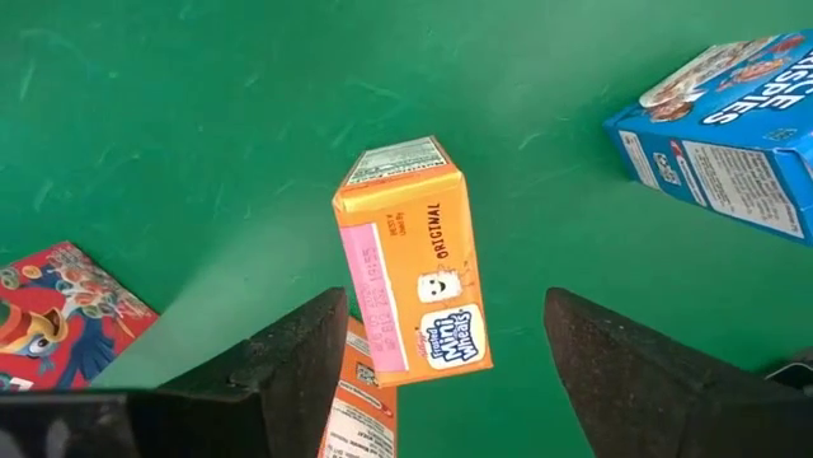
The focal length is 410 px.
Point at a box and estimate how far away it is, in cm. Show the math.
Location: (407, 272)
Edges: (351, 276), (475, 249)
Apparent size = √((475 − 351)² + (276 − 249)²) = 127 px
Actual size ≈ 4.1 cm
Depth = focal length × actual size / apparent size = 410 × 4.1 / 127 = 13.2 cm
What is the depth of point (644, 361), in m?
0.068
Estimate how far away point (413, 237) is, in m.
0.130
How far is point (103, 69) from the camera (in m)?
0.222
